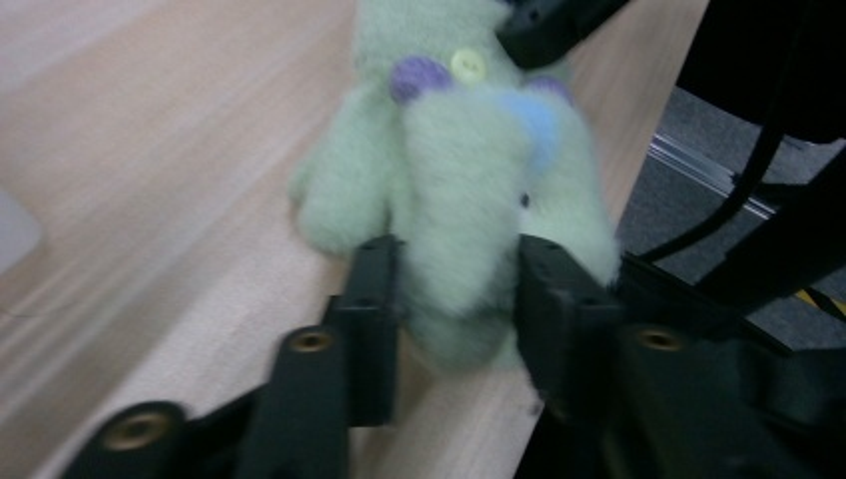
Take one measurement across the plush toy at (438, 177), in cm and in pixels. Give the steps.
True size ~ 8.2 cm
Endpoints: (342, 254), (559, 82)
Size in pixels = sqrt((559 - 342)**2 + (254 - 82)**2) = 277 px
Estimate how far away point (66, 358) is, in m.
0.11
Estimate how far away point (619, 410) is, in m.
0.06
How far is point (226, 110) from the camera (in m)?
0.15
